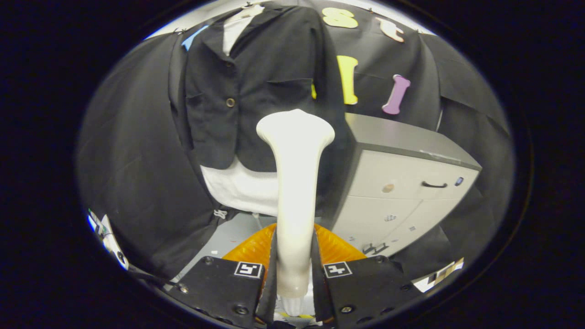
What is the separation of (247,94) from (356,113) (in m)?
0.613

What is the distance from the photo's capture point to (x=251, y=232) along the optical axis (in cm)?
117.8

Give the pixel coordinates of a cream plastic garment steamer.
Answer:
(296, 183)

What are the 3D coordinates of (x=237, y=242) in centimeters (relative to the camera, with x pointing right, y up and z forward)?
(-51.7, -76.3, 104.2)

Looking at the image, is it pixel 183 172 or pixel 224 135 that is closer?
pixel 224 135

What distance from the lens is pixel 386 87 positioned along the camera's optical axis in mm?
566

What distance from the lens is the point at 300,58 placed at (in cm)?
23.2

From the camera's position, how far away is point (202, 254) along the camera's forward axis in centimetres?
84.3

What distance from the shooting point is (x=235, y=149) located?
324 millimetres

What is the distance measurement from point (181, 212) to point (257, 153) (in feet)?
3.750

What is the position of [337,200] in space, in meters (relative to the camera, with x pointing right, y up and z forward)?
(0.120, -0.114, 0.406)

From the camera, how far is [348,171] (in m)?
0.332

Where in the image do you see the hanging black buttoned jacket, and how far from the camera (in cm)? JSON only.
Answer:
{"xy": [256, 91], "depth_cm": 26.6}

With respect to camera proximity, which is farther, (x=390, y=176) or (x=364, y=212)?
(x=364, y=212)

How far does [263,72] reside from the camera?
24.5 centimetres

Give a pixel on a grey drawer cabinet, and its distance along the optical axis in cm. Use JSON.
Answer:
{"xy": [411, 183], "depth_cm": 29.2}

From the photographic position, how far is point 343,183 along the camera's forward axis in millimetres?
370

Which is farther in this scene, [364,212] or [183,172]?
[183,172]

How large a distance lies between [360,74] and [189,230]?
182.9cm

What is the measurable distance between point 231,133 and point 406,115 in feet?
3.068
